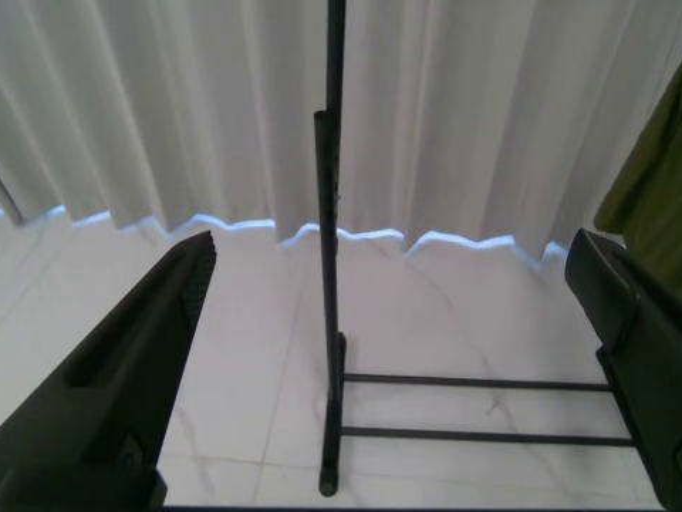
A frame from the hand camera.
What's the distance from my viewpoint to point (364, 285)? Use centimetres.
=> 143.9 centimetres
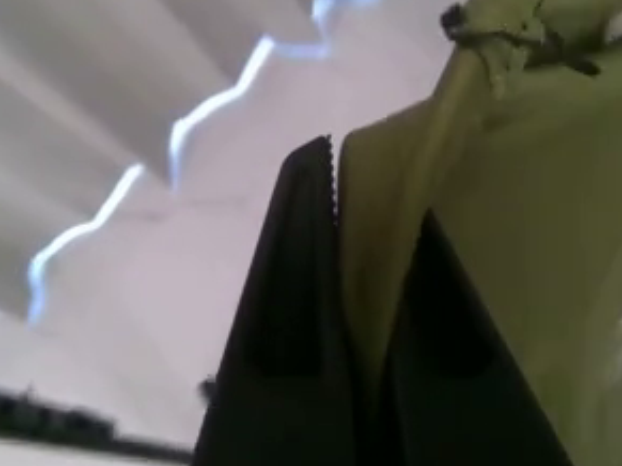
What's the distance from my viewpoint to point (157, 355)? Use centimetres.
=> 131.7 centimetres
